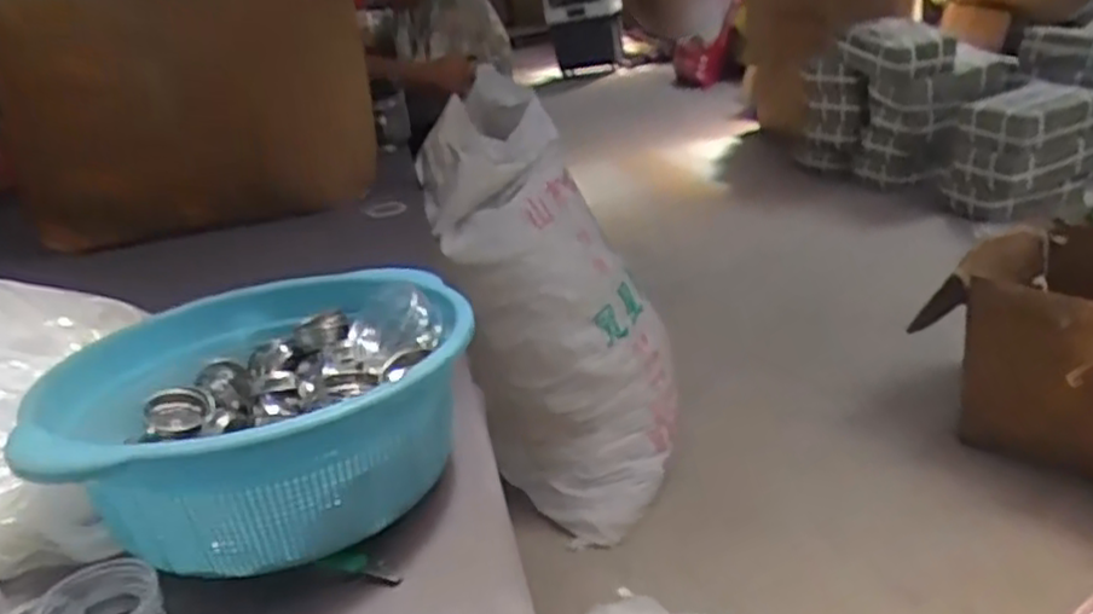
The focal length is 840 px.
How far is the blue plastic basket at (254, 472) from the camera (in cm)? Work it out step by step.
Edge pixels: (5, 458), (470, 340)
Real span ≈ 33.3 cm
Span in the image = √((470 - 5)² + (458 - 340)²) = 480 px
Distance from the camera = focal length × real span / span in the image = 840 × 33.3 / 480 = 58.3 cm
